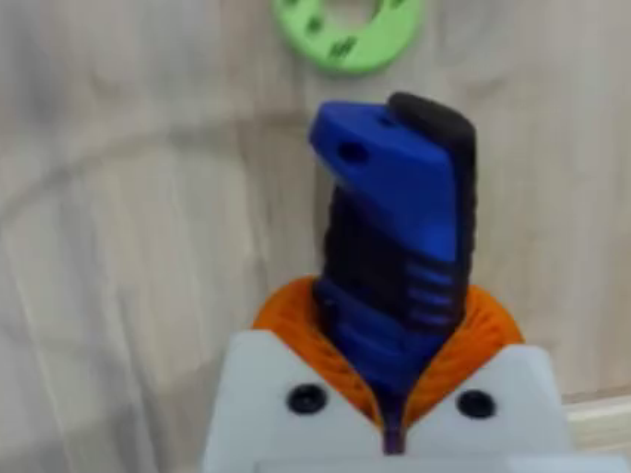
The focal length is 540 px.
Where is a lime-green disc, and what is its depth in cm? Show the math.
Location: (350, 51)
Endpoints: (286, 37), (414, 37)
Apparent span = 414 - 286 = 128 px
Real span ≈ 7.6 cm
Depth = focal length × real span / apparent span = 540 × 7.6 / 128 = 32.1 cm
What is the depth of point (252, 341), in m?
0.161
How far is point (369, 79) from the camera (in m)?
0.348
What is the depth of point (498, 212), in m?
0.393
